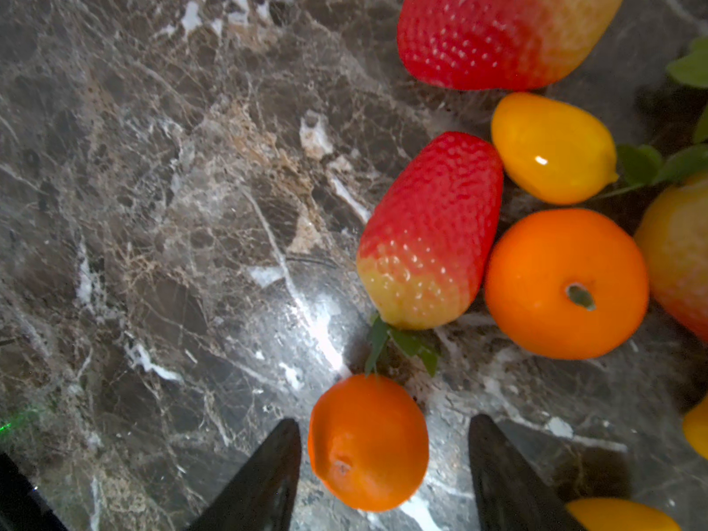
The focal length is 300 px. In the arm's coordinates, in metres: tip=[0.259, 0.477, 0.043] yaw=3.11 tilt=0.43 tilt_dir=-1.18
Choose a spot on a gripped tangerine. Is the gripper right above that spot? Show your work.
Gripped tangerine: pixel (369, 445)
Going straight down, the gripper lands at: (382, 432)
Error right in the image ~ -0.003 m
Error up in the image ~ -0.002 m
Image right, in the arm's axes = (cos(yaw), sin(yaw)) = (cos(3.11), sin(3.11)) = (-1.000, 0.032)
Image up, in the arm's axes = (-sin(yaw), cos(yaw)) = (-0.032, -1.000)
Move = error right * image right + error up * image up = -0.003 * (-1.000, 0.032) + (-0.002) * (-0.032, -1.000) = (0.003, 0.002) m
New position = tip + move = (0.259, 0.477) + (0.003, 0.002) = (0.262, 0.479) m
Length of the move = sqrt(0.003**2 + 0.002**2) = 0.004 m
Lined up (within 0.02 m)? 0.004 < 0.02, so yes
